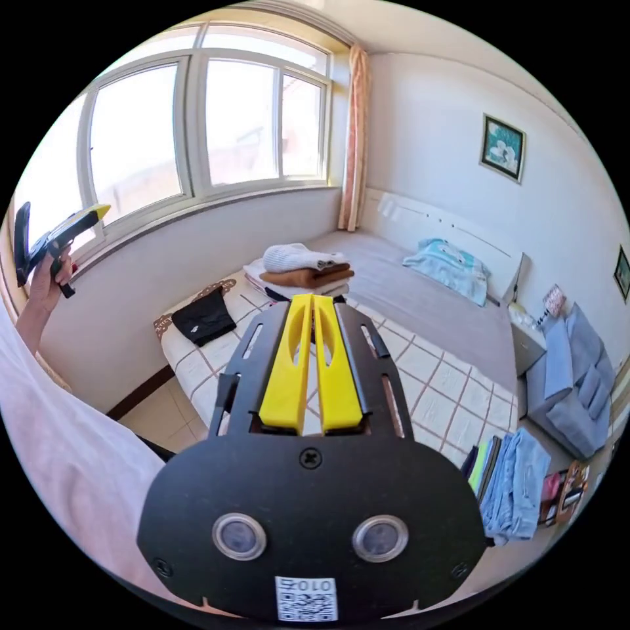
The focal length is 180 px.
How far from the camera would you say the point at (348, 256) is? I need it in feet. Answer in a sentence. Answer: I'd estimate 6.0ft.
